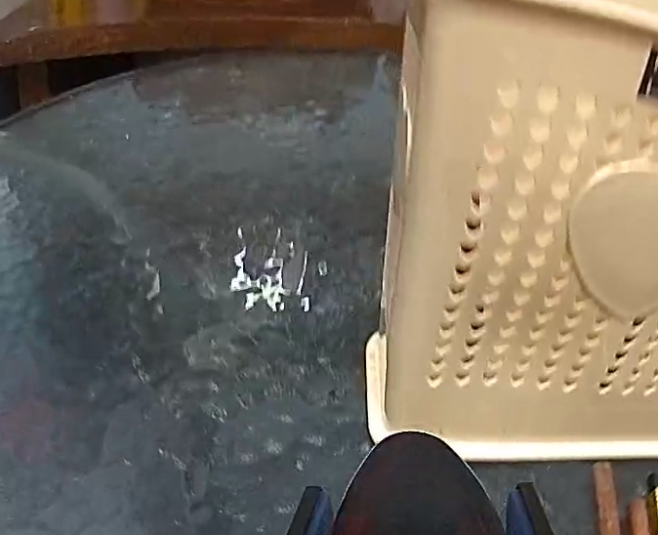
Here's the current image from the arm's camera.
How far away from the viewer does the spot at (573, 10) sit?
approximately 10.3 centimetres
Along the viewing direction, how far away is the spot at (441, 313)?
approximately 15.8 centimetres
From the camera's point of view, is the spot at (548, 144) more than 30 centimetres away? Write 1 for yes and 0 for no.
0
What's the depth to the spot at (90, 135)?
approximately 40.2 centimetres
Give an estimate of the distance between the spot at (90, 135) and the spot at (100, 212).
approximately 11.3 centimetres
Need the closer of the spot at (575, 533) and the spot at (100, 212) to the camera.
the spot at (575, 533)
